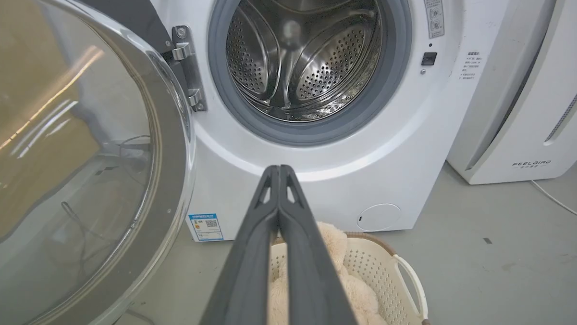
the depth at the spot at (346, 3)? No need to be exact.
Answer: Approx. 0.53 meters
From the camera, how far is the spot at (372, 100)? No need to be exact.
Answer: Approx. 0.44 meters
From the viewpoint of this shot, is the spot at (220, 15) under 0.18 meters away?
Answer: No
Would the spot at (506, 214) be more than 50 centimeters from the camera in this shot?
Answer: Yes
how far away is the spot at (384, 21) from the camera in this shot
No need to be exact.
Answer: Approx. 0.37 meters
